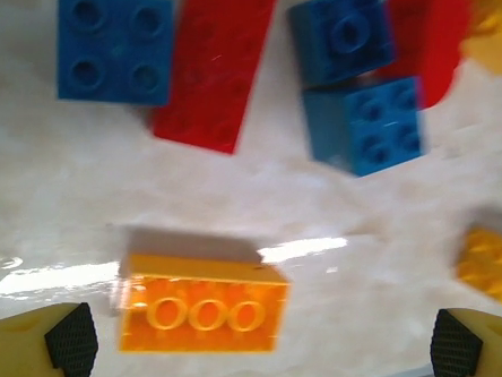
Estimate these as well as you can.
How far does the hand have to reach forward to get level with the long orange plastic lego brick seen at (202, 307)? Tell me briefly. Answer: Still 61 mm.
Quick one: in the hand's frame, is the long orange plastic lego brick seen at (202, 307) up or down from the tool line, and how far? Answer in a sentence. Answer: You'd move 53 mm down.
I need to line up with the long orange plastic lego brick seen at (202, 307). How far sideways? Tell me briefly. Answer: Should be 24 mm to the left.
